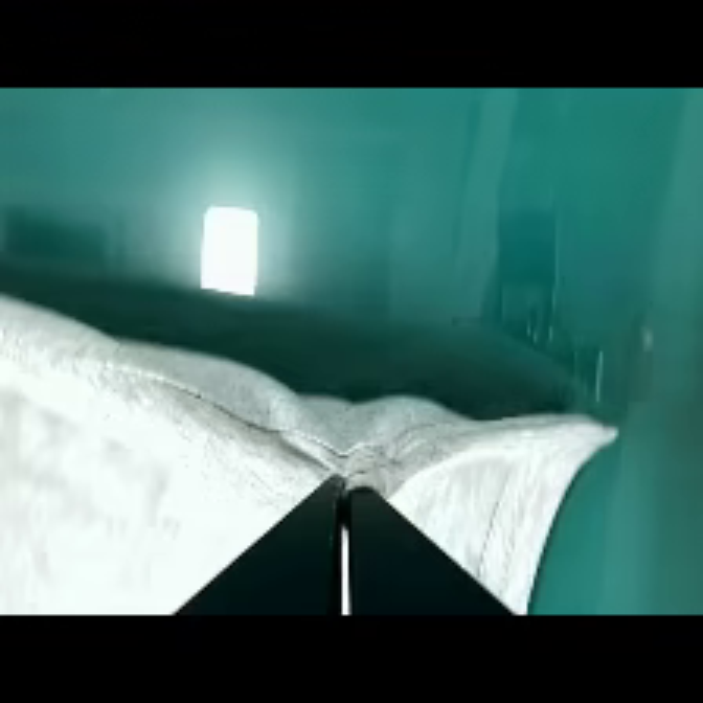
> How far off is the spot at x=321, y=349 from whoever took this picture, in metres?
around 0.32 m
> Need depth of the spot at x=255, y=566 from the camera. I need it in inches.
around 5 in
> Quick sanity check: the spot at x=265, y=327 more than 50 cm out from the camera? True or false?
false
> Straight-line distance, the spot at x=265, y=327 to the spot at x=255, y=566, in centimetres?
around 21 cm
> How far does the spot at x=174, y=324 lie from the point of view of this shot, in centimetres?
around 33 cm
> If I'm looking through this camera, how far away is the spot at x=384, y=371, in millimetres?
around 318 mm
